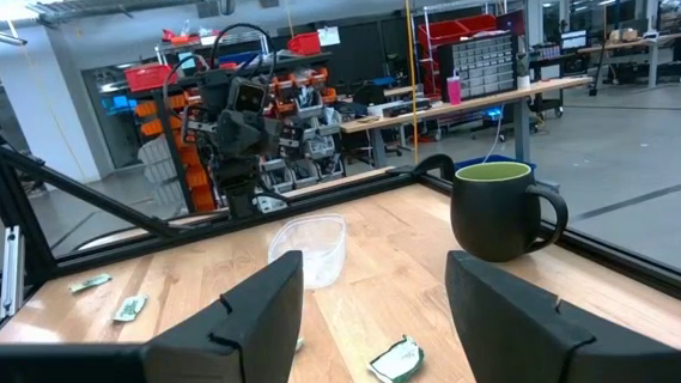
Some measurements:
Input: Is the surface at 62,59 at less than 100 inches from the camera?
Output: no
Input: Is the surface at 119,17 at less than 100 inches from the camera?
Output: no
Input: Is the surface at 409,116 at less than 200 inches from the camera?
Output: yes
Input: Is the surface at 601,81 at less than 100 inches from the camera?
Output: no
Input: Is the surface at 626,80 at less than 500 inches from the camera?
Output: yes
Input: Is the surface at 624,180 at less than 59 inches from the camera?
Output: no
